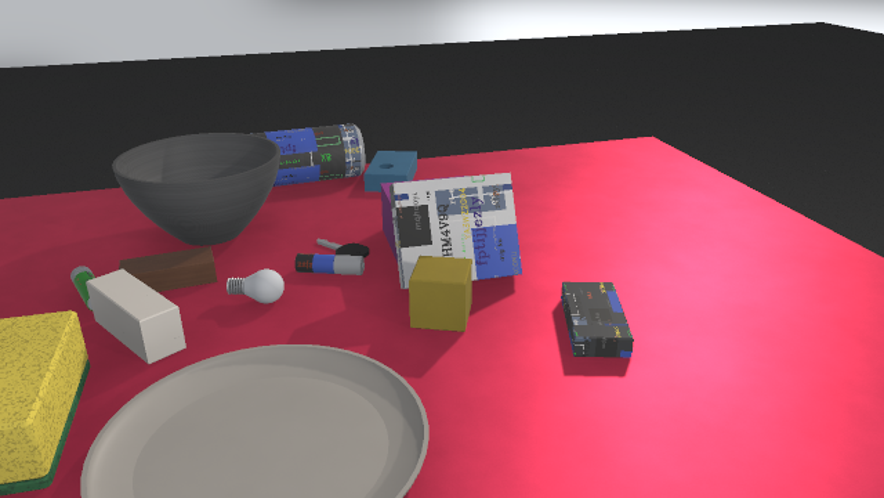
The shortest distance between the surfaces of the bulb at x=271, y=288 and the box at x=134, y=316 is 1.9 inches.
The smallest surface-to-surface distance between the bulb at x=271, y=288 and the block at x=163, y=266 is 1.1 inches.
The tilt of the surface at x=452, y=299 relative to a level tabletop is 90 deg.
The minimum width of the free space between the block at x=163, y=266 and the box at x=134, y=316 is 0.7 inches.
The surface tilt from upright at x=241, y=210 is 31 deg.
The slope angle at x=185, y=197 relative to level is 75 deg.
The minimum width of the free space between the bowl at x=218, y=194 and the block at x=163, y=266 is 0.8 inches.
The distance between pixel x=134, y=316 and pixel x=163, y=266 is 3.8 inches.
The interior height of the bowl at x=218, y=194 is 2.4 inches.
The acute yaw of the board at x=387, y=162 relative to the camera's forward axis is 6 deg.
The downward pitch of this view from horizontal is 26 deg.
